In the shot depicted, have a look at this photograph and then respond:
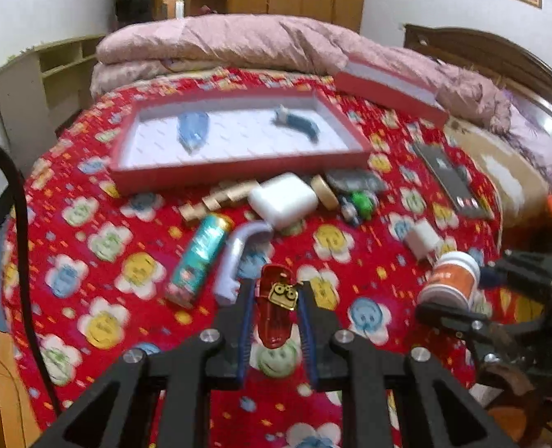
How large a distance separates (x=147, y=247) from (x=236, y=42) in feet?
2.573

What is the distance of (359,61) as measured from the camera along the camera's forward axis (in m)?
0.567

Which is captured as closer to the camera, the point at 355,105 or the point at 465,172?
the point at 465,172

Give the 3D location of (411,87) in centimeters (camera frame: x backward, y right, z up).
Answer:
(-54.8, 37.6, 37.6)

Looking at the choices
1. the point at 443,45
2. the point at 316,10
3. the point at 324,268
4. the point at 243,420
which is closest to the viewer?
the point at 243,420

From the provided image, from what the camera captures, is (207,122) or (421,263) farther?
(207,122)

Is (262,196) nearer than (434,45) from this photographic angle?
Yes

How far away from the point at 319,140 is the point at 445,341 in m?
0.273

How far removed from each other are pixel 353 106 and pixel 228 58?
0.499m

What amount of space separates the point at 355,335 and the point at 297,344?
9.1 centimetres

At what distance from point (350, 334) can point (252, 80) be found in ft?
1.930

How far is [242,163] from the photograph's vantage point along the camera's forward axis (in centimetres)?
22.6

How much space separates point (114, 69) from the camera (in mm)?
606

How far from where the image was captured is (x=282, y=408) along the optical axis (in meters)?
0.123

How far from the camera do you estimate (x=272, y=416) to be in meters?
0.120

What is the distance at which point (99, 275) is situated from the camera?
163 millimetres

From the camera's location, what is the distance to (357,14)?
2.227 m

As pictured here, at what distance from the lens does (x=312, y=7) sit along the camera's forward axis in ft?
6.937

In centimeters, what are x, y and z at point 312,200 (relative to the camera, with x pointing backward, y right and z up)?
(-22.2, 3.2, 2.0)

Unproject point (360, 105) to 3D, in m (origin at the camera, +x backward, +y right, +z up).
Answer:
(-0.444, 0.170, 0.237)

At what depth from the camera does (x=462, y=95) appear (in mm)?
649

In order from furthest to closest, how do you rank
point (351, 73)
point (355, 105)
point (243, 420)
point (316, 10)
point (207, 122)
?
point (316, 10)
point (351, 73)
point (355, 105)
point (207, 122)
point (243, 420)

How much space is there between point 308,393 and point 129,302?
140 mm
